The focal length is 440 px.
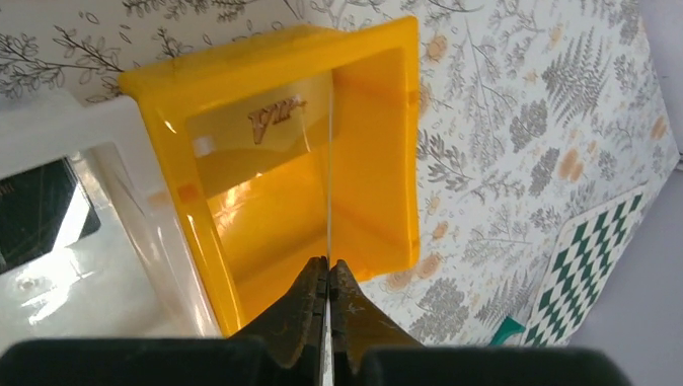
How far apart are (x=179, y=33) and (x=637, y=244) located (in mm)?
1020

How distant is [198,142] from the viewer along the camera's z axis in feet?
0.627

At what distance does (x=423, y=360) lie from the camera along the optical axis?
0.106 feet

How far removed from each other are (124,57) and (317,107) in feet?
0.304

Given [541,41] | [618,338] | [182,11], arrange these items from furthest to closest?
[618,338] → [541,41] → [182,11]

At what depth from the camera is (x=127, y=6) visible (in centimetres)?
18.6

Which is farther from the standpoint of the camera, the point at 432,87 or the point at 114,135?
the point at 432,87

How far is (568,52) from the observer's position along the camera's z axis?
0.438m

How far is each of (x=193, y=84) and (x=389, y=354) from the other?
125mm

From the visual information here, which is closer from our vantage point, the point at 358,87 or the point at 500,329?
the point at 358,87

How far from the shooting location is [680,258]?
0.869m

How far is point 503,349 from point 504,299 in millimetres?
607

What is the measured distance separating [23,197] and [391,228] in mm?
175

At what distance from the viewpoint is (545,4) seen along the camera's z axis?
15.00 inches

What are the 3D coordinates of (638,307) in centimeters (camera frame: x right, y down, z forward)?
(61.2, 23.6, 89.1)

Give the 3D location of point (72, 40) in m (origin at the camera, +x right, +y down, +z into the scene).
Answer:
(-0.110, -0.063, 0.177)

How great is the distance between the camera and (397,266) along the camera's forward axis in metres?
0.264

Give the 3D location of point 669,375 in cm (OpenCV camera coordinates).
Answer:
(63.4, 35.3, 83.2)

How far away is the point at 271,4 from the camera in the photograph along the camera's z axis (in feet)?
0.741

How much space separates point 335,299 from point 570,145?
1.683ft

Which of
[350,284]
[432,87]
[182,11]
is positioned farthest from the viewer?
[432,87]

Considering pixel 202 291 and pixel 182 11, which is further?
pixel 182 11

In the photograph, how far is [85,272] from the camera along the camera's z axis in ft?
0.696
